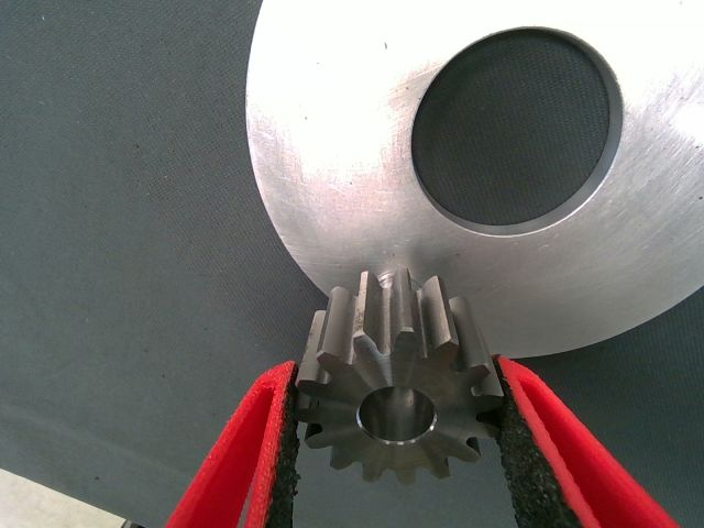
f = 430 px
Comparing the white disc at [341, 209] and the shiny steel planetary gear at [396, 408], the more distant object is the white disc.
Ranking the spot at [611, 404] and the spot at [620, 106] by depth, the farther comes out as the spot at [611, 404].
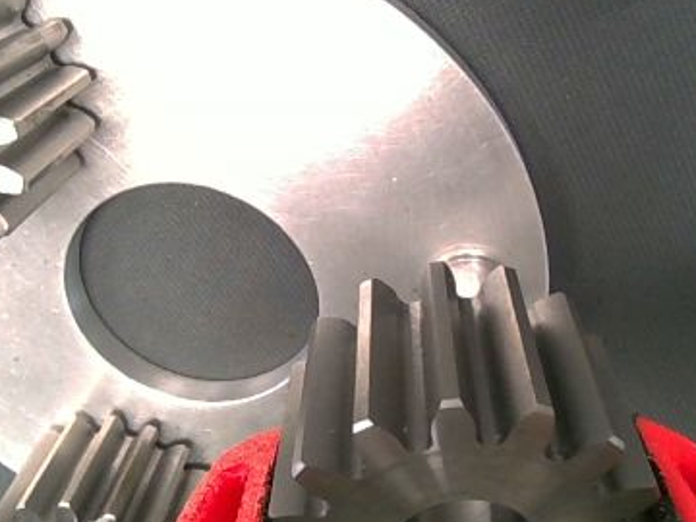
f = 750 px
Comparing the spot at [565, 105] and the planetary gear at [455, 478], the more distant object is the spot at [565, 105].
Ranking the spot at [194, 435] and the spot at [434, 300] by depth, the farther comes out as the spot at [194, 435].
